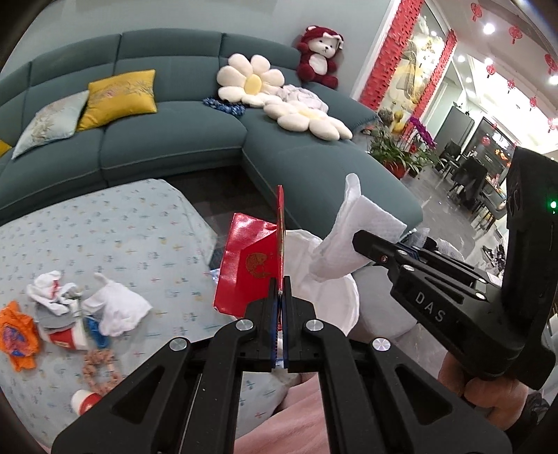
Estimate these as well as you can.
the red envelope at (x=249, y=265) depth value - 16 centimeters
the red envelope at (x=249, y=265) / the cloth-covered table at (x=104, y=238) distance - 37 centimeters
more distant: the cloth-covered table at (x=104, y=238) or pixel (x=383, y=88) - pixel (x=383, y=88)
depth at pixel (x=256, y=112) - 110 centimeters
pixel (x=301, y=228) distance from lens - 72 centimeters
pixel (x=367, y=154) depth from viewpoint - 111 centimeters
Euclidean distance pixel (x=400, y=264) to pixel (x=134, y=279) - 38 centimeters
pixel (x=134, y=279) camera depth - 30 centimeters
